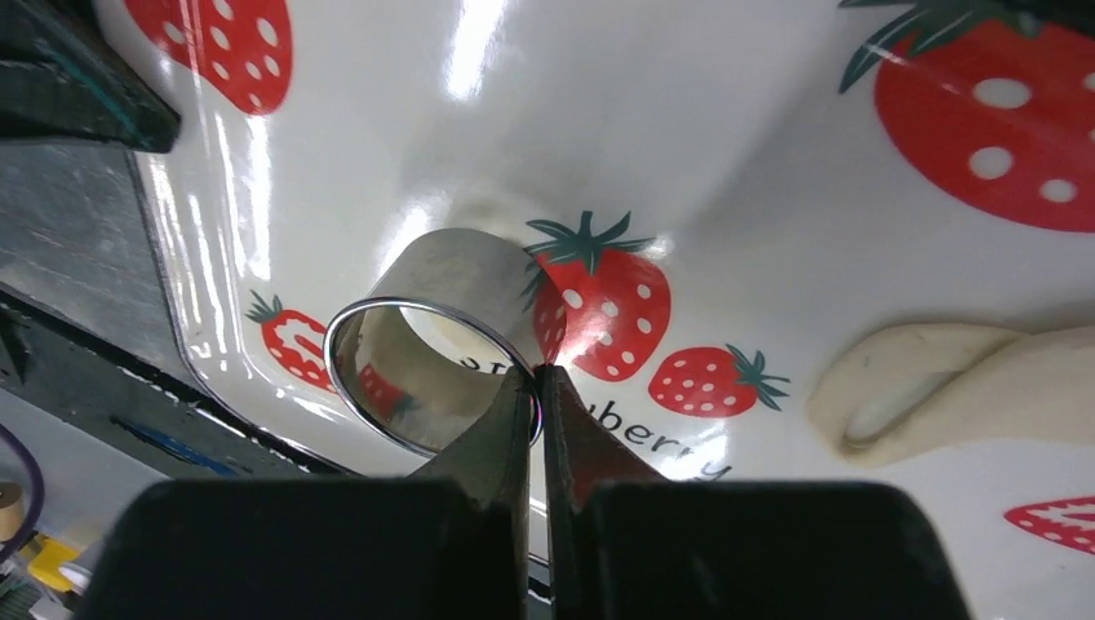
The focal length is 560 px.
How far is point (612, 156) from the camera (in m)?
0.14
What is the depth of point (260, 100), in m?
0.17
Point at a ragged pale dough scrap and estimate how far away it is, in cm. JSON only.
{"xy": [910, 358], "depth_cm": 14.8}
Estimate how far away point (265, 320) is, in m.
0.24
